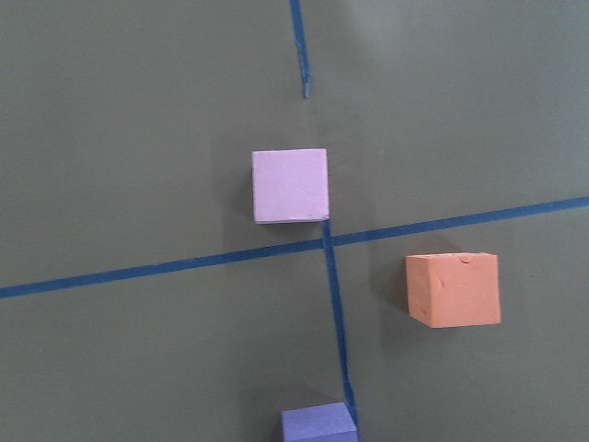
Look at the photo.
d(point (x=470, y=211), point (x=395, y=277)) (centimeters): 10
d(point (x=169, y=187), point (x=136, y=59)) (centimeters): 13
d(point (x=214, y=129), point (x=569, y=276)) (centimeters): 39
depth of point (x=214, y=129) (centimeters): 43
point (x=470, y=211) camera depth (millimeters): 437
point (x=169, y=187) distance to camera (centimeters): 42
